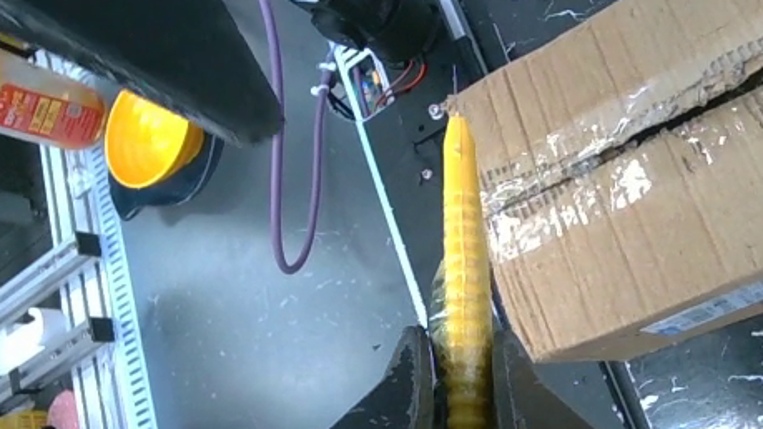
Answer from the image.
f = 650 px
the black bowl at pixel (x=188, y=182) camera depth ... 26.2 in.
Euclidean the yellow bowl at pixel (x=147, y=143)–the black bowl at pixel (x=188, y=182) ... 2.5 in.
